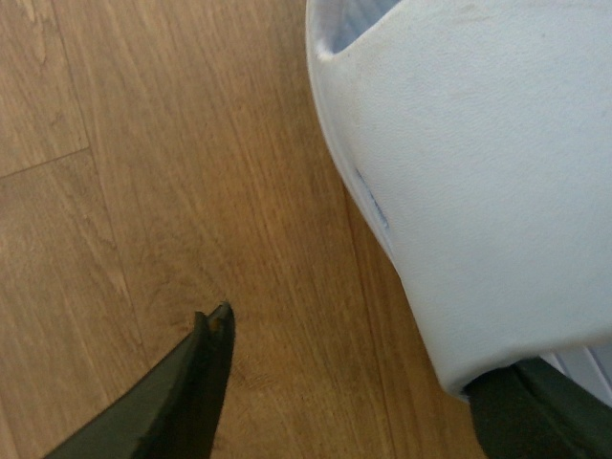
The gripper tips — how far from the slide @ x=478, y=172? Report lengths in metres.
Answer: 0.051 metres
